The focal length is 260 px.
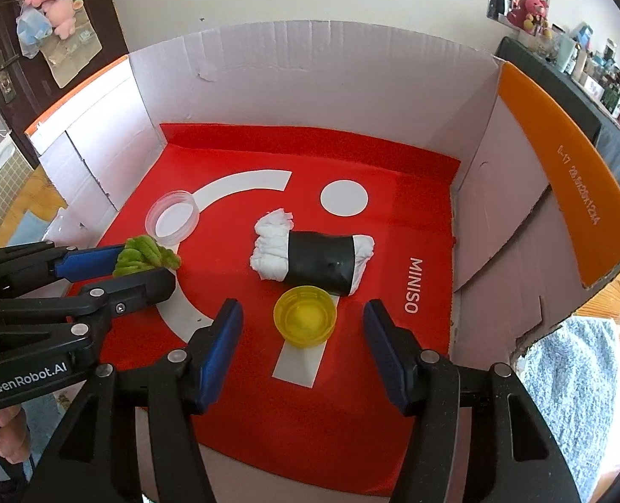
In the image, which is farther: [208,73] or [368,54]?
[208,73]

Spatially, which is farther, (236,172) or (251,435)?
(236,172)

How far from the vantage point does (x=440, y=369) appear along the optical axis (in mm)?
70

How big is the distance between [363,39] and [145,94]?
0.188 meters

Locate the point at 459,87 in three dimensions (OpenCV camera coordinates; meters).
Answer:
(0.088, -0.094, 0.112)

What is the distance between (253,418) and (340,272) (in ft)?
0.277

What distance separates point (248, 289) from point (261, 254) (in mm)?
23

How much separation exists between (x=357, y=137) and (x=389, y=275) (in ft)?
0.318

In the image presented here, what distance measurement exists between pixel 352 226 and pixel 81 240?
0.212 m

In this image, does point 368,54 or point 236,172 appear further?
point 236,172

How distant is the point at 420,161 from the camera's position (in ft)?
0.545

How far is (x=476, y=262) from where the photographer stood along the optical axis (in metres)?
0.122

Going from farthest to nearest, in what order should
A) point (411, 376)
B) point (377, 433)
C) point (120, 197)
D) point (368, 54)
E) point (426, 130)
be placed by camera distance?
point (120, 197) > point (426, 130) > point (368, 54) > point (377, 433) > point (411, 376)

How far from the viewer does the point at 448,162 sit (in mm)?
158

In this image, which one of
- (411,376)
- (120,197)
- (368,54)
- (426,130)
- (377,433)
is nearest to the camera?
(411,376)

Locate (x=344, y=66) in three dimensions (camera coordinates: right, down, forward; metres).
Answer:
(0.022, -0.112, 0.129)

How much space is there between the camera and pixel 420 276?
0.143 metres

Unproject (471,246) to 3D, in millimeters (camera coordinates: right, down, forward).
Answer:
(94, -2, 132)

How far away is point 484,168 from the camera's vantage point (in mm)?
128

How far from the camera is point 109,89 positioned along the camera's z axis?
132 mm

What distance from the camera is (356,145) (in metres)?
0.174

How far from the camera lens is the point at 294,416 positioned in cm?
10.6

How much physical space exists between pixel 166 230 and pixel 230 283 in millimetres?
68
